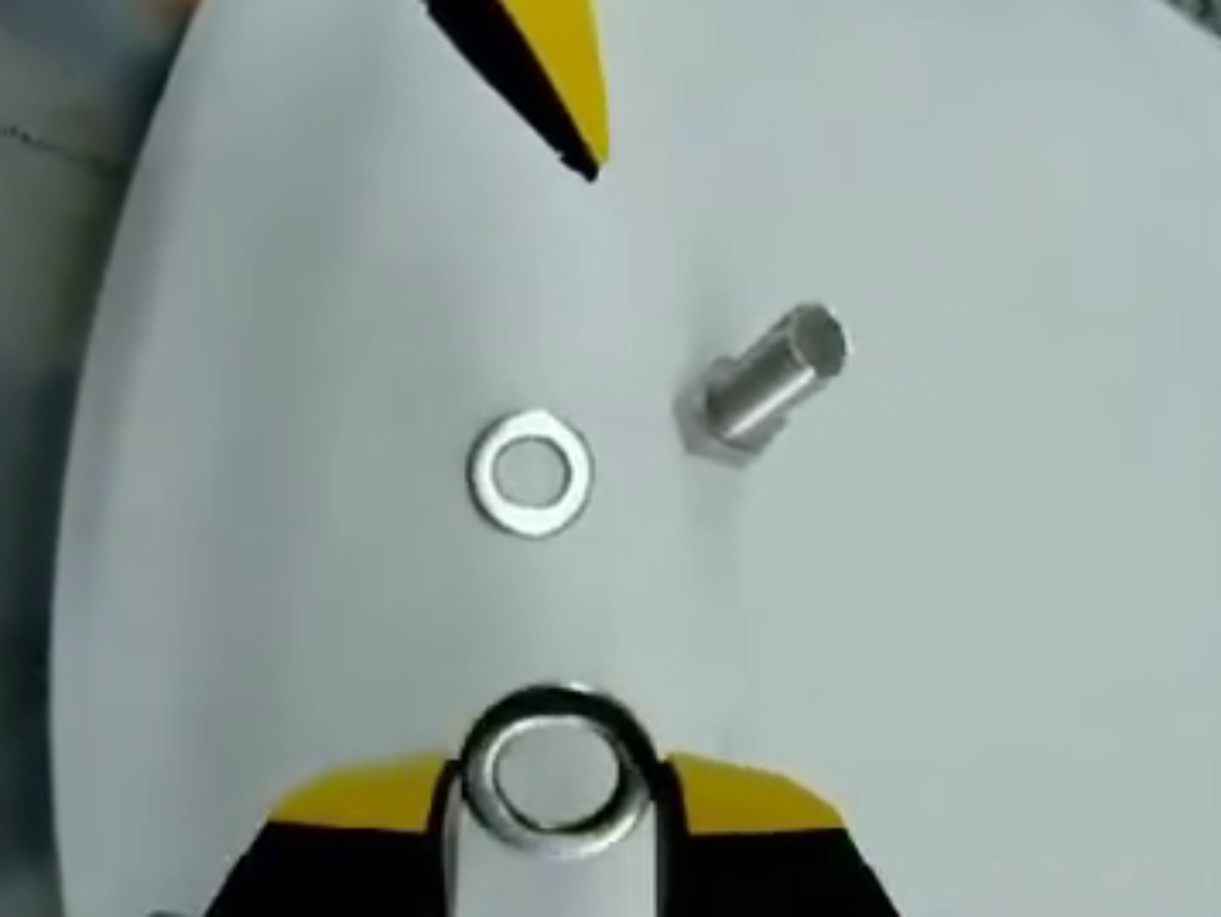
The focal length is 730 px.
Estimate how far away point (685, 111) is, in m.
0.243
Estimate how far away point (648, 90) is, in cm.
24.3
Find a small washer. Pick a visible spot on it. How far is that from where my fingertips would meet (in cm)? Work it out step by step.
Where the fingertips would meet: pixel (548, 778), depth ≈ 12.5 cm
Small washer: pixel (524, 429), depth ≈ 20.9 cm
Ahead = object depth - fingertip depth = 20.9 - 12.5 = 8.4 cm
Right of the fingertips ≈ -0.5 cm
Down from the fingertips ≈ -6.7 cm
Total distance = √(ahead² + right² + down²) = √(8.4² + (-0.5)² + (-6.7)²) = 10.8 cm
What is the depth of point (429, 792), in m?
0.093
